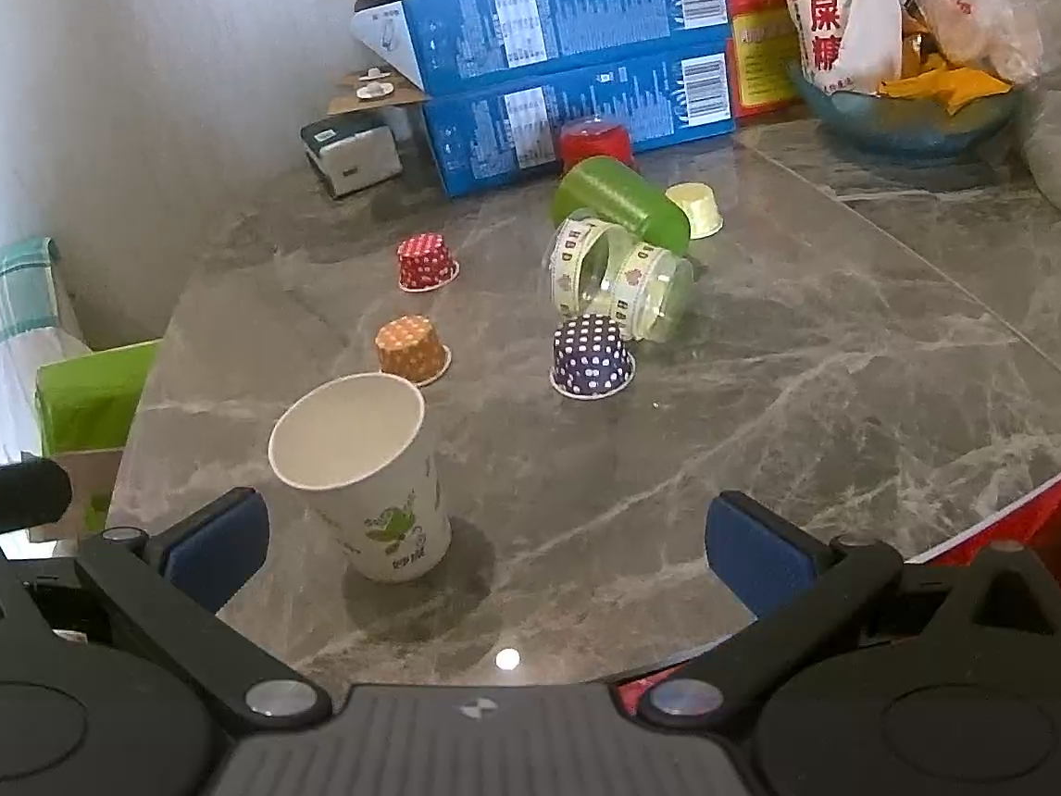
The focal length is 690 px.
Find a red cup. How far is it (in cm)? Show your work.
Pixel: (427, 264)
Edges: (398, 264), (455, 260)
Span in pixels = sqrt((455 - 398)**2 + (264 - 260)**2) = 57 px
True span ~ 4.4 cm
Distance from the camera = focal length * true span / span in pixels = 690 * 4.4 / 57 = 53.3 cm
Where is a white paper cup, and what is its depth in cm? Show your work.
Pixel: (355, 448)
Edges: (337, 379), (376, 580)
Span in pixels = sqrt((376 - 337)**2 + (580 - 379)**2) = 205 px
True span ~ 9.5 cm
Distance from the camera = focal length * true span / span in pixels = 690 * 9.5 / 205 = 32.0 cm
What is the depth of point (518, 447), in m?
0.368
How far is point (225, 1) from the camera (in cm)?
75.5
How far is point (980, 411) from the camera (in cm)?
29.5
